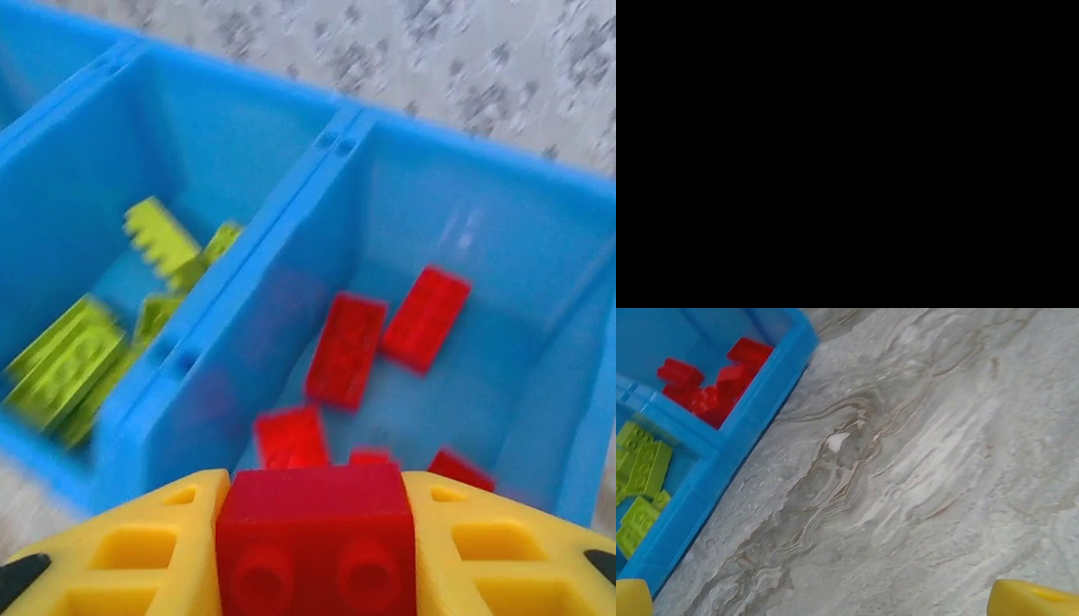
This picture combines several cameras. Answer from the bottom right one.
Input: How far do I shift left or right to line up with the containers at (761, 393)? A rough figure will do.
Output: Taken left-right from the claw, the containers at (761, 393) is located 5 cm left.
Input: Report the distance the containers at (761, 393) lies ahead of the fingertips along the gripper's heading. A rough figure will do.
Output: In the gripper's forward direction, the gap from the tips to the containers at (761, 393) measures 24 cm.
